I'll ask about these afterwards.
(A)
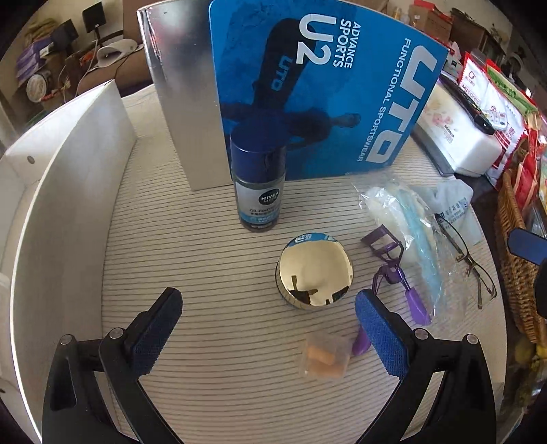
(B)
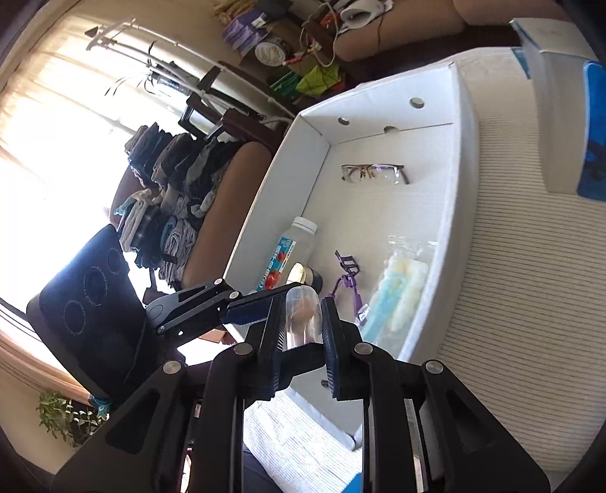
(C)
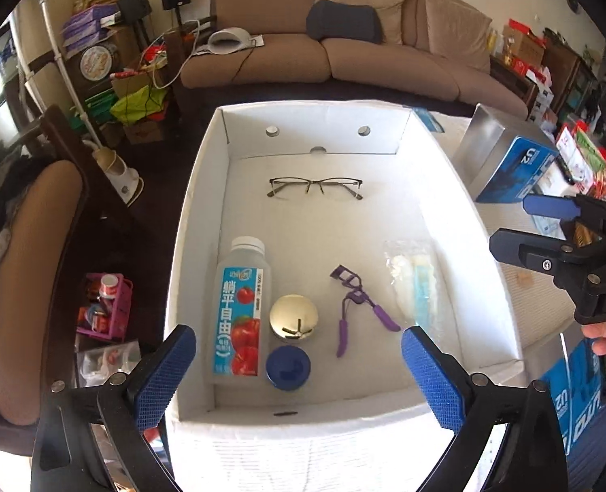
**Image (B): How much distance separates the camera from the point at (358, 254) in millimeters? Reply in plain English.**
It's roughly 312 mm from the lens.

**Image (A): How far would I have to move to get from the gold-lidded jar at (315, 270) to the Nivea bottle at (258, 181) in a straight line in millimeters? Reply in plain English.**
It's about 64 mm.

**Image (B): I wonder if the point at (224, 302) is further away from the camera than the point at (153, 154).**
No

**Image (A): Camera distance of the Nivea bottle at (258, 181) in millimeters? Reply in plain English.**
125 mm, roughly.

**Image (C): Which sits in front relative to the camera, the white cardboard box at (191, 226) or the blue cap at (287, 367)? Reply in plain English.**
The blue cap is closest.

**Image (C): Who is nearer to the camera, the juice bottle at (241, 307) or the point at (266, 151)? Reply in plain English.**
That would be the juice bottle at (241, 307).

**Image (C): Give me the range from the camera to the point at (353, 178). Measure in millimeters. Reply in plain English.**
The camera is 380 mm from the point at (353, 178).

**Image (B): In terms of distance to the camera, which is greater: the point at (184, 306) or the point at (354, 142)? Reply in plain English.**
Probably the point at (354, 142).

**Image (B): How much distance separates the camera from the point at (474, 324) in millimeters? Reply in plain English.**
Roughly 175 mm from the viewpoint.

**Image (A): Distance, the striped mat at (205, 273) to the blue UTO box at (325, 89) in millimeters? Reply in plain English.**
Around 168 mm.

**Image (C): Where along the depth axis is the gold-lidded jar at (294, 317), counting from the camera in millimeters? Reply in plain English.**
The gold-lidded jar at (294, 317) sits about 233 mm away.

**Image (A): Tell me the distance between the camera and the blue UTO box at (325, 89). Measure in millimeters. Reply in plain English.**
Depth: 122 mm.

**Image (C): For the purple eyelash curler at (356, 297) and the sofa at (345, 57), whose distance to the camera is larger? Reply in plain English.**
It's the sofa.

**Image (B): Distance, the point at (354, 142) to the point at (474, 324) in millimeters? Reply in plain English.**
I'd say 356 mm.

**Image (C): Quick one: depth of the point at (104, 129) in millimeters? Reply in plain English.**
Around 957 mm.

